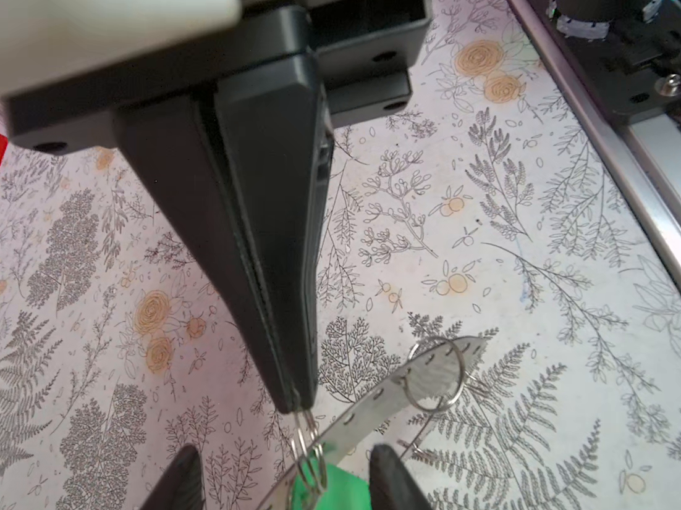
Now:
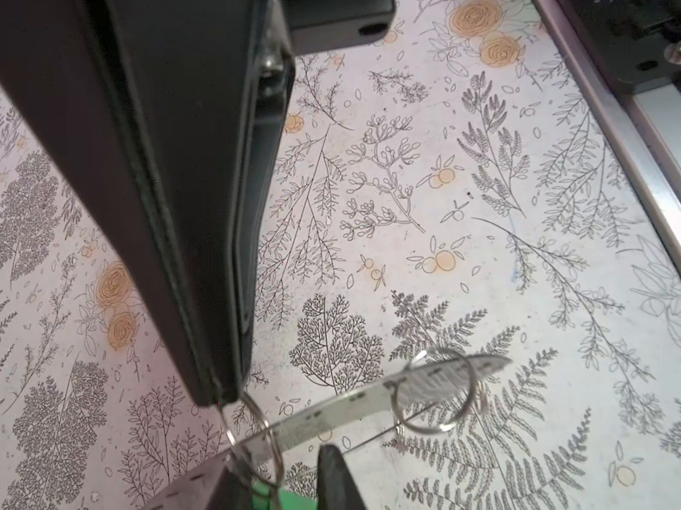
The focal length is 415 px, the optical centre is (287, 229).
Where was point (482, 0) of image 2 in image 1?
[484, 42]
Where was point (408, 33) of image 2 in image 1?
[416, 74]
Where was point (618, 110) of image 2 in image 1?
[615, 140]
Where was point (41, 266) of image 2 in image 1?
[84, 296]
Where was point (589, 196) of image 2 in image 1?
[590, 219]
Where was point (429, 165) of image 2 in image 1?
[440, 195]
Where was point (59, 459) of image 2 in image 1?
[103, 475]
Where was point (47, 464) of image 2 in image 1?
[91, 481]
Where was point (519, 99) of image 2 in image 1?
[522, 131]
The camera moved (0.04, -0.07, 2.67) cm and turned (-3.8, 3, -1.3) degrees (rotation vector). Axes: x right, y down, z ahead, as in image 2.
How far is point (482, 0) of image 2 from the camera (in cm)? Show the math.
In image 1: (484, 42)
Lens distortion: small, but non-square pixels can throw off triangulation
Depth by eye: about 33.3 cm
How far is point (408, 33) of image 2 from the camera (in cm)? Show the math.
In image 1: (416, 74)
Lens distortion: small, but non-square pixels can throw off triangulation
Depth by eye: about 34.7 cm
